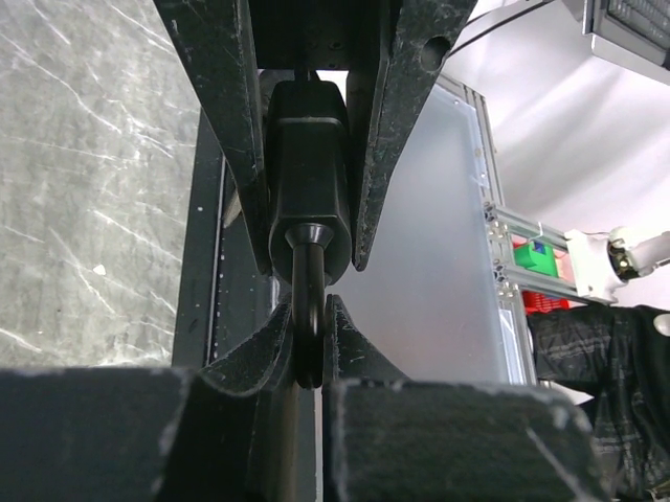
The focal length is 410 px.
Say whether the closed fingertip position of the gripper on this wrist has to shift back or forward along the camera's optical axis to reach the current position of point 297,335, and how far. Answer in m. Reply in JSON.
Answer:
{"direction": "back", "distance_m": 0.048}

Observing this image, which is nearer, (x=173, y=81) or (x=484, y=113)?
(x=173, y=81)

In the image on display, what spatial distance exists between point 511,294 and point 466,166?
0.257 metres

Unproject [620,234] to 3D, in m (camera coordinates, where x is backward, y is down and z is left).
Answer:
(-0.855, -0.040, -0.604)

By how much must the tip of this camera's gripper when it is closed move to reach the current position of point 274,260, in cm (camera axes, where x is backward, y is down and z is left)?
(2.8, -1.6, 1.1)

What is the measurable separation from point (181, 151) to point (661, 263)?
924 mm

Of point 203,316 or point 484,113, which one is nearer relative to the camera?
point 203,316

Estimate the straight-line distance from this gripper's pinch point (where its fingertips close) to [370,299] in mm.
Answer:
403

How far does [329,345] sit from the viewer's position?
0.310ft

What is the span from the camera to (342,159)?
0.393ft

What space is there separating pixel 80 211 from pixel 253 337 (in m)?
0.357

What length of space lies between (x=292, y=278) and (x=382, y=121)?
0.050 m

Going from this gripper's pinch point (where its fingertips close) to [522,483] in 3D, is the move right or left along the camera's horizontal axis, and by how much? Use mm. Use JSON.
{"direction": "right", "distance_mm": 20}

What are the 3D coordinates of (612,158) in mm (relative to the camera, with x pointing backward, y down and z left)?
(-1282, -302, -884)

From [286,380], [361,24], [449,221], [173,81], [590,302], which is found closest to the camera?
[286,380]

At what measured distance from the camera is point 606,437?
75.9 centimetres

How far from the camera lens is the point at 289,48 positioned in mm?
142

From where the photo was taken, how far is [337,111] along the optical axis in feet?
0.404

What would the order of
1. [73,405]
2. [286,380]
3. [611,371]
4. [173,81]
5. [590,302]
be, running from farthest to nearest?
[590,302] → [611,371] → [173,81] → [286,380] → [73,405]

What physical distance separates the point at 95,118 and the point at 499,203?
2.350ft

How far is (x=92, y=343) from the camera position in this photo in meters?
0.353

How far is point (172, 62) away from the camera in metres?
0.482

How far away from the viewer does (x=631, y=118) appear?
111.4cm

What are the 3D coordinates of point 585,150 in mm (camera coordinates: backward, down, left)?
(-1236, -316, -768)

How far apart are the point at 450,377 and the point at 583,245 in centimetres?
52.2

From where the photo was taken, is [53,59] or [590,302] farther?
[590,302]

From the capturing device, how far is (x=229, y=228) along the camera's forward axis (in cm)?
45.9
